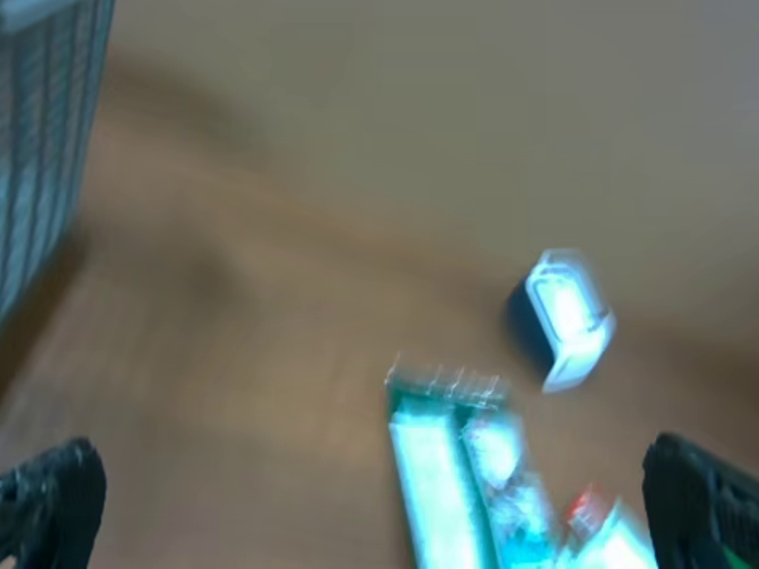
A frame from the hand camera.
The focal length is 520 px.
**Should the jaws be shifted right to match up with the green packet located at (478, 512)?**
Yes.

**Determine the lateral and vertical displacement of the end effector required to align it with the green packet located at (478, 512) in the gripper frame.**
Move the gripper 8.3 cm right and 27.6 cm down.

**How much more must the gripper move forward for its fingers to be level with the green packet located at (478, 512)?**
22.1 cm or so.

